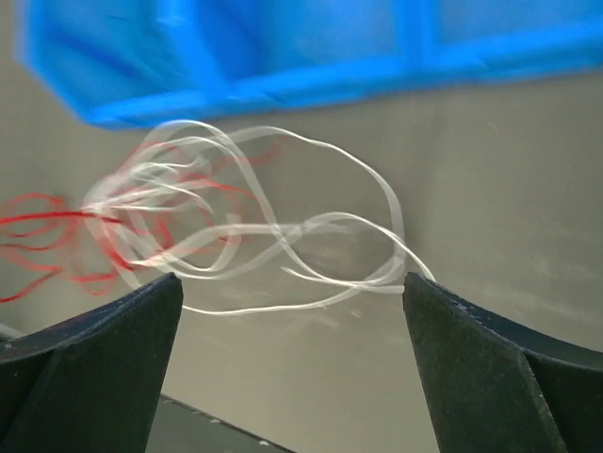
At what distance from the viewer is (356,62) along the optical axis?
0.266 metres

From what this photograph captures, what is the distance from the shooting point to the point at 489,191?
0.926 feet

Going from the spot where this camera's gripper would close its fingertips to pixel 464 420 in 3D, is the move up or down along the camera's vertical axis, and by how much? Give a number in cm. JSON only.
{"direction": "down", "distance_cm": 3.0}

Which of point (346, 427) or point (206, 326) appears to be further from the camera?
point (206, 326)

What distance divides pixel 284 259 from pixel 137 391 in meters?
0.236

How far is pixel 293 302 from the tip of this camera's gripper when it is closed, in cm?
19.1

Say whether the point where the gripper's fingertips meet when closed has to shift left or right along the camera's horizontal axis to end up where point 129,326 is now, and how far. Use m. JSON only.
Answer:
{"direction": "left", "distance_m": 0.044}

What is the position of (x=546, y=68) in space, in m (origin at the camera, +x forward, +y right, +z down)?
(0.238, 0.160, -0.105)

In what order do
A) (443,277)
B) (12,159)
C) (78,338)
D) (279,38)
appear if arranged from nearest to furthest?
1. (78,338)
2. (443,277)
3. (279,38)
4. (12,159)

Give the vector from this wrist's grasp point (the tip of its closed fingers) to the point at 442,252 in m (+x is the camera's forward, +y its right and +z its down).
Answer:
(0.144, 0.116, -0.002)

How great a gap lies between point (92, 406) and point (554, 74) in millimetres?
337

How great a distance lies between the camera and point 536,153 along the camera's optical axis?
0.891 ft

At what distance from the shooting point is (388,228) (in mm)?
308

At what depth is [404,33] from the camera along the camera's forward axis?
22.5 cm

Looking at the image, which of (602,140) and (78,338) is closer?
(78,338)

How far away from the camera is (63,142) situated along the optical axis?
44.4cm

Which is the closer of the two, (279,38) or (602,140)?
(602,140)

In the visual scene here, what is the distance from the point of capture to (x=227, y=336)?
1.171ft

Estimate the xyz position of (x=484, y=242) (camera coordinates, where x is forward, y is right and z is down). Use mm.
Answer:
(282, 141, 9)

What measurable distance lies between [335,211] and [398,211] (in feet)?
0.174

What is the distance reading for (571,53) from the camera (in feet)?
0.727

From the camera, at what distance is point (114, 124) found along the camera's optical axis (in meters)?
0.352

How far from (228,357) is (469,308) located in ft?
0.969

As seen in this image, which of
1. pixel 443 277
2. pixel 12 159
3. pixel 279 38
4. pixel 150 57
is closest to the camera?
pixel 443 277

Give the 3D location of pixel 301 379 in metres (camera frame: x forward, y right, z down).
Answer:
(0.329, 0.001, 0.134)

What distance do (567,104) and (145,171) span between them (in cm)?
38.7

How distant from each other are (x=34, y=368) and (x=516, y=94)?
325 mm
